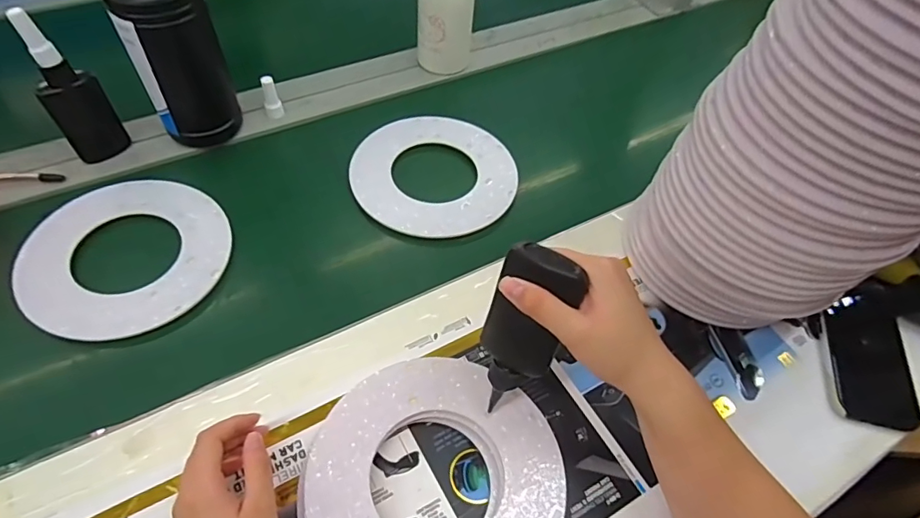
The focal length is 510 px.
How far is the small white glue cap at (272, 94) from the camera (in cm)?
62.4
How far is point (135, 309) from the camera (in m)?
0.511
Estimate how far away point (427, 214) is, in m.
0.604
